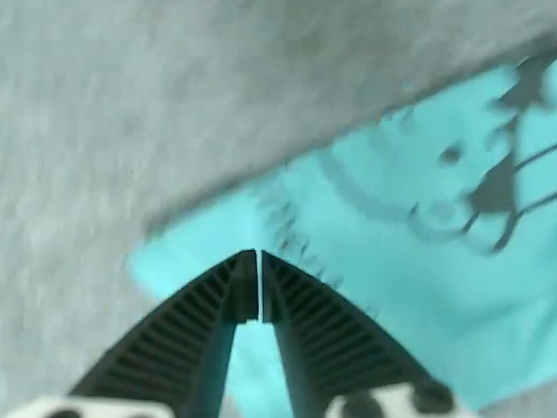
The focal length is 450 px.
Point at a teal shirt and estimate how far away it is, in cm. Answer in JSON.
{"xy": [436, 296], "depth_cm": 21.7}
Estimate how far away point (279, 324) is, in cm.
11.0
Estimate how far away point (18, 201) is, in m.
0.216
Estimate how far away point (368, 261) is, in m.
0.216
